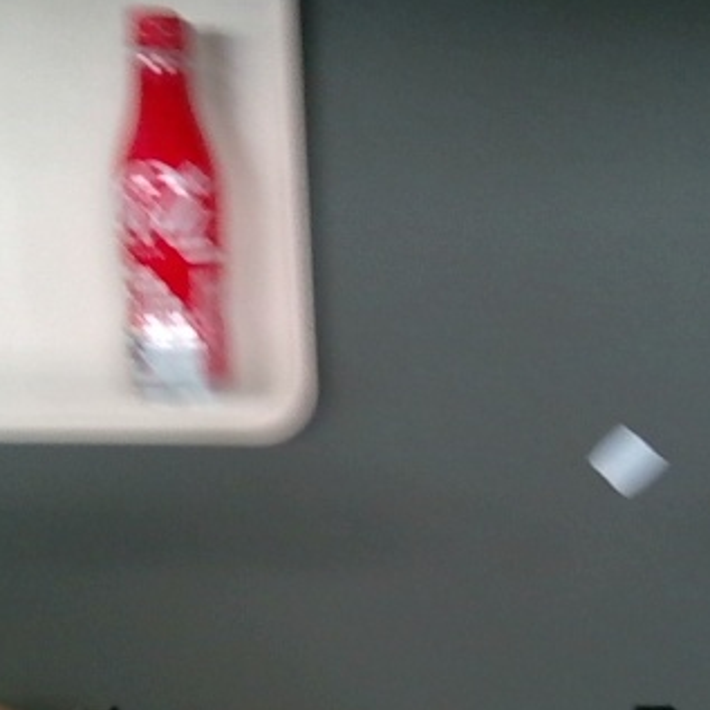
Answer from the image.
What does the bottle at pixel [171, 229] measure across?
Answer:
2 inches
